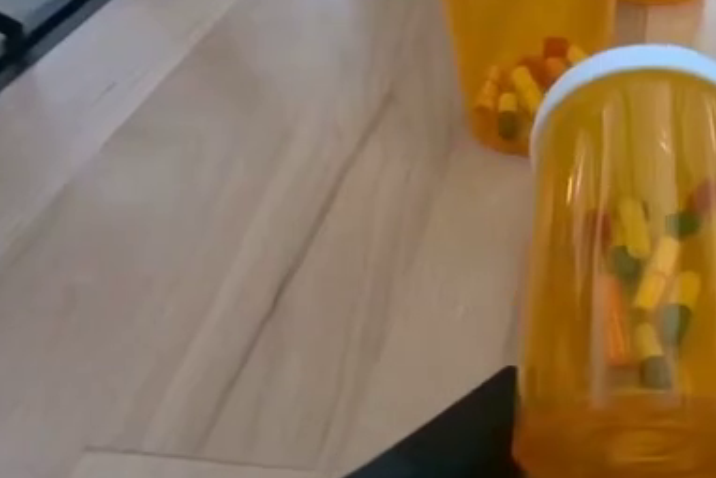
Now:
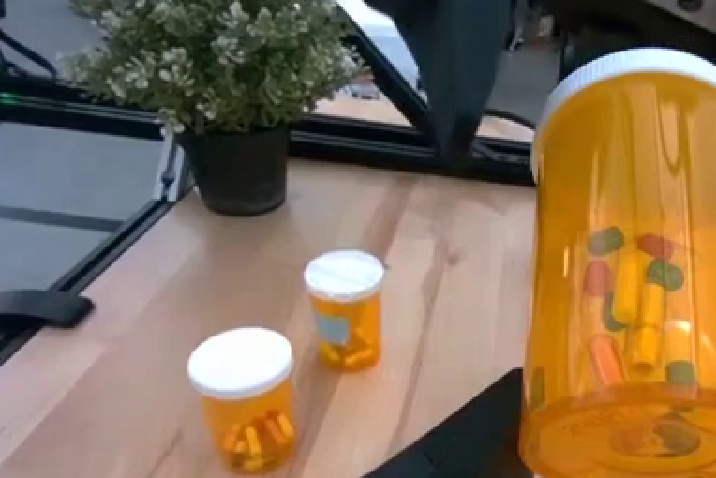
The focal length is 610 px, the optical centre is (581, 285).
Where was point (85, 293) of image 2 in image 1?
out of view
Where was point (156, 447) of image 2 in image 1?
[354, 110]
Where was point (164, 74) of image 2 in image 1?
out of view
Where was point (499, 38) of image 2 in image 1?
moved
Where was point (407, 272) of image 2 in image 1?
out of view
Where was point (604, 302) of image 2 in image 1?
moved
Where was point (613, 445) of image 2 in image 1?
moved
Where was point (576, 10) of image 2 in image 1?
moved
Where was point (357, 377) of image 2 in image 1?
[676, 10]
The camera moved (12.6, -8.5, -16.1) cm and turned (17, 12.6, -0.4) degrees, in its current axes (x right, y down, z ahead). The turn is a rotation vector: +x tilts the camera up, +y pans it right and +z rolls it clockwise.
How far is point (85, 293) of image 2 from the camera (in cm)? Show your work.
In image 1: out of view, so can't triangulate
Depth by eye ≈ 40.0 cm
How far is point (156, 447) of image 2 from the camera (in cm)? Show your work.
In image 1: (354, 110)
Lens distortion: small
With the camera's turn undone = (354, 110) rotated by (-17, -12.6, 0.4) degrees = (199, 285)
Disparity in y = 285 - 447 = -162 px
Pixels from centre = 285 - 285 = 0 px
Depth = (focal length × move down - pixels from centre × move ahead) / disparity = (610 × (-8.5) - 0 × (-16.1)) / (-162) = (-5185 - 0) / (-162) = -5185 / (-162) = 32.0 cm
